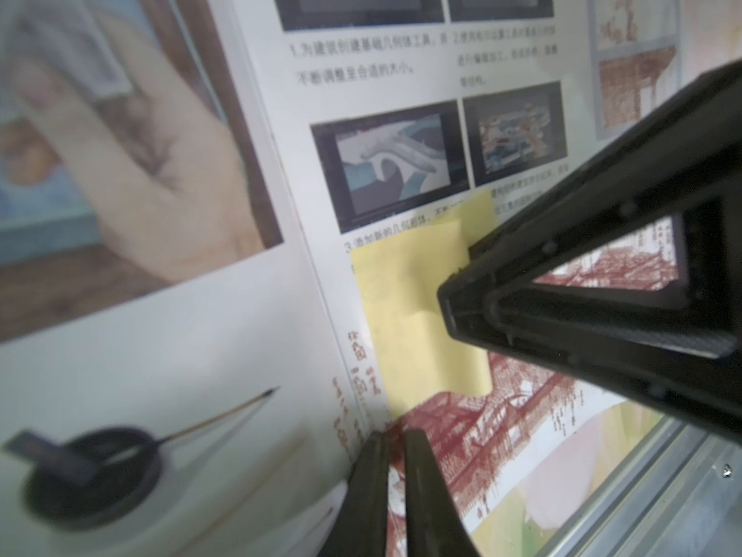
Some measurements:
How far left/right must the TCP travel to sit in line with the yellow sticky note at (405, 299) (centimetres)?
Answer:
Right 0.2 cm
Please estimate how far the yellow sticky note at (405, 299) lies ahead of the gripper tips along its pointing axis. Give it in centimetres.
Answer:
1.5 cm
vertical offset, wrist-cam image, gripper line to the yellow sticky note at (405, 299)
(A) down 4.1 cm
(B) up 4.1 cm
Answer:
(B)
